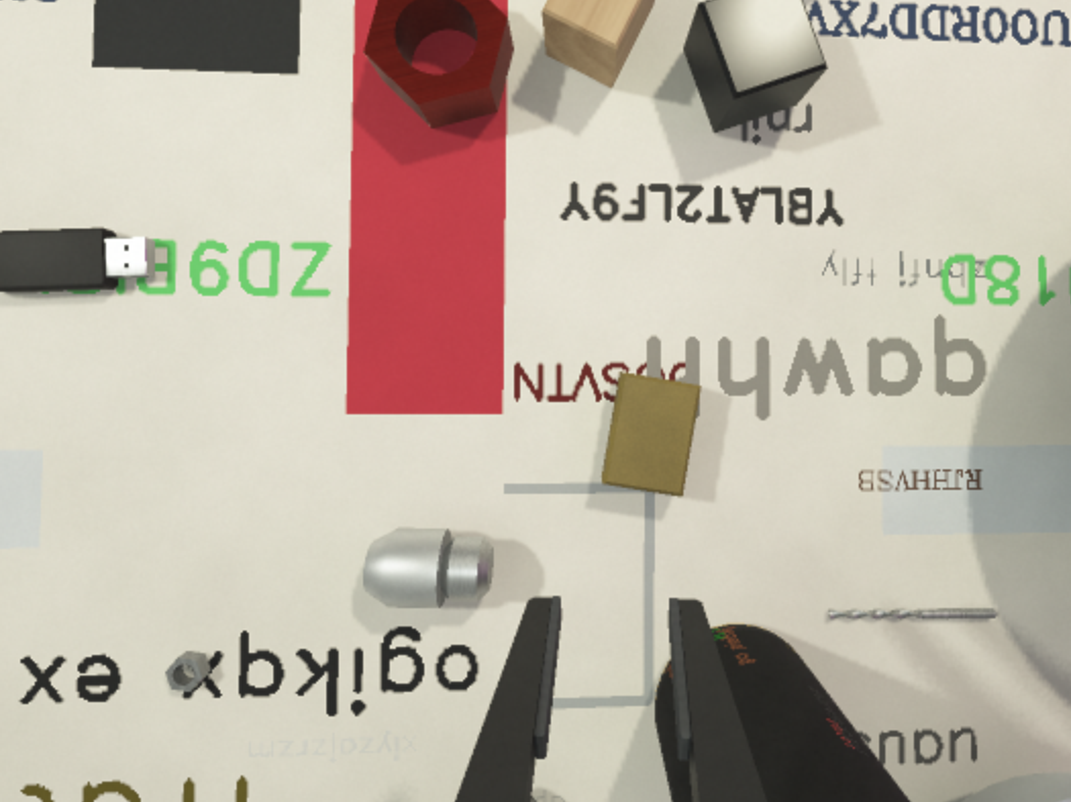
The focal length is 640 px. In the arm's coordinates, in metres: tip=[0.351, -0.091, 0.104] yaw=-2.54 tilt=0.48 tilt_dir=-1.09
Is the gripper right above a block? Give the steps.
Block: at (651, 433)
Going straight down, the gripper lands at: (596, 487)
Offset right in the picture: about 0.017 m
Offset up in the picture: about 0.019 m
Picture right, in the arm's axes = (cos(yaw), sin(yaw)) = (cos(-2.54), sin(-2.54)) = (-0.824, -0.566)
Picture up, in the arm's axes = (-sin(yaw), cos(yaw)) = (0.566, -0.824)
Move = offset right * picture right + offset up * picture up = 0.017 * (-0.824, -0.566) + 0.019 * (0.566, -0.824) = (-0.003, -0.025) m
New position = tip + move = (0.351, -0.091) + (-0.003, -0.025) = (0.348, -0.116) m
Distance to move = sqrt((-0.003)^2 + (-0.025)^2) = 0.025 m
Lined up (within 0.02 m)? 0.025 >= 0.02, so no
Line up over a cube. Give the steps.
Cube: at (753, 52)
Going straight down, the gripper lands at: (596, 487)
Offset right in the picture: about 0.043 m
Offset up in the picture: about 0.133 m
Picture right, in the arm's axes = (cos(yaw), sin(yaw)) = (cos(-2.54), sin(-2.54)) = (-0.824, -0.566)
Picture up, in the arm's axes = (-sin(yaw), cos(yaw)) = (0.566, -0.824)
Move = offset right * picture right + offset up * picture up = 0.043 * (-0.824, -0.566) + 0.133 * (0.566, -0.824) = (0.040, -0.134) m
New position = tip + move = (0.351, -0.091) + (0.040, -0.134) = (0.391, -0.225) m
Distance to move = sqrt(0.040^2 + (-0.134)^2) = 0.140 m
Lined up already (within 0.02 m)? 0.140 >= 0.02, so no
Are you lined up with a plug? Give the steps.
Plug: at (427, 568)
Going straight down, the gripper lands at: (596, 487)
Offset right in the picture: about -0.050 m
Offset up in the picture: about -0.019 m
Picture right, in the arm's axes = (cos(yaw), sin(yaw)) = (cos(-2.54), sin(-2.54)) = (-0.824, -0.566)
Picture up, in the arm's axes = (-sin(yaw), cos(yaw)) = (0.566, -0.824)
Move = offset right * picture right + offset up * picture up = -0.050 * (-0.824, -0.566) + (-0.019) * (0.566, -0.824) = (0.030, 0.044) m
New position = tip + move = (0.351, -0.091) + (0.030, 0.044) = (0.381, -0.047) m
Distance to move = sqrt(0.030^2 + 0.044^2) = 0.053 m
Lined up (within 0.02 m)? 0.053 >= 0.02, so no
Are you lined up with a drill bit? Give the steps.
Drill bit: at (916, 613)
Going straight down, the gripper lands at: (596, 487)
Offset right in the picture: about 0.108 m
Offset up in the picture: about -0.042 m
Picture right, in the arm's axes = (cos(yaw), sin(yaw)) = (cos(-2.54), sin(-2.54)) = (-0.824, -0.566)
Picture up, in the arm's axes = (-sin(yaw), cos(yaw)) = (0.566, -0.824)
Move = offset right * picture right + offset up * picture up = 0.108 * (-0.824, -0.566) + (-0.042) * (0.566, -0.824) = (-0.113, -0.027) m
New position = tip + move = (0.351, -0.091) + (-0.113, -0.027) = (0.238, -0.118) m
Distance to move = sqrt((-0.113)^2 + (-0.027)^2) = 0.116 m
Lined up (within 0.02 m)? 0.116 >= 0.02, so no
